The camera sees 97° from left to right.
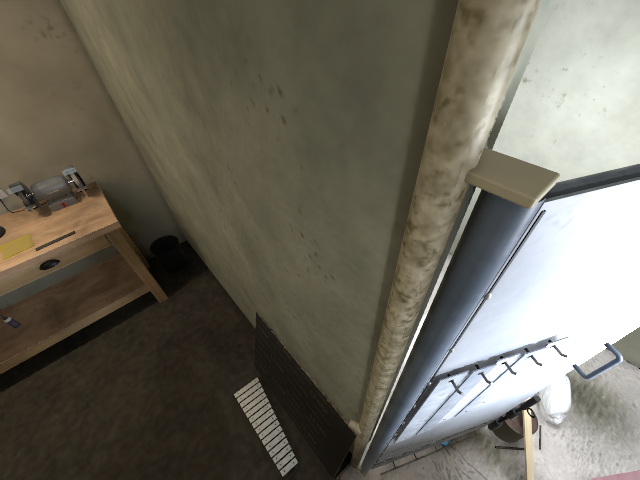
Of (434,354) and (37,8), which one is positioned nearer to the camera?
(434,354)

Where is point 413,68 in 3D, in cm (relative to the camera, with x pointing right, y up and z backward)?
(8.5, 15.6, -25.9)

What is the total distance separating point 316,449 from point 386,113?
1.824 m

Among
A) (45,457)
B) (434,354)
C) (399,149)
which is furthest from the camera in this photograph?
(45,457)

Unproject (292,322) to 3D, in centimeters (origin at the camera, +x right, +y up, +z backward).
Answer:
(-10.9, -32.6, -112.3)

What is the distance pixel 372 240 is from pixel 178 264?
99.33 inches

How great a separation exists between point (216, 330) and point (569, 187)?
7.519ft

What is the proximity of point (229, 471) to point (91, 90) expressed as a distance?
2466 mm

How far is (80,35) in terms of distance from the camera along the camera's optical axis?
1621 millimetres

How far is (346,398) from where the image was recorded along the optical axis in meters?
1.064

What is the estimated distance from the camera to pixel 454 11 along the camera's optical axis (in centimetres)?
21.4

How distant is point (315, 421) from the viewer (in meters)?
1.479

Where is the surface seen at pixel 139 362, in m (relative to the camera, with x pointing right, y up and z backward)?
(-1.286, -0.873, -2.029)

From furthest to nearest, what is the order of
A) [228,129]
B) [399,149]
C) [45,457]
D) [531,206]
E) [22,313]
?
[22,313] → [45,457] → [228,129] → [399,149] → [531,206]

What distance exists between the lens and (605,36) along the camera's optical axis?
1287 millimetres

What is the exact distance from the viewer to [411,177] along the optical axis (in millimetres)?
322

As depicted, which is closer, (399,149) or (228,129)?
(399,149)

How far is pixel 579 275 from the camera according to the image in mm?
393

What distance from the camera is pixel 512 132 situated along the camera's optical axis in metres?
1.754

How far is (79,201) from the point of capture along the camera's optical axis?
193.3 cm

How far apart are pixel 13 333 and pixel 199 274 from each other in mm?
1235

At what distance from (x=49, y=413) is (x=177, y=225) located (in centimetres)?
159.3

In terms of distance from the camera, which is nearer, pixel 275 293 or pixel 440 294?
pixel 440 294
